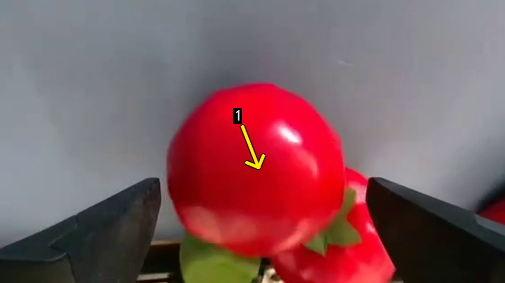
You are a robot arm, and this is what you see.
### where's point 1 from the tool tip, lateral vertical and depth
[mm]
Left by 6 mm; up by 13 mm; back by 3 mm

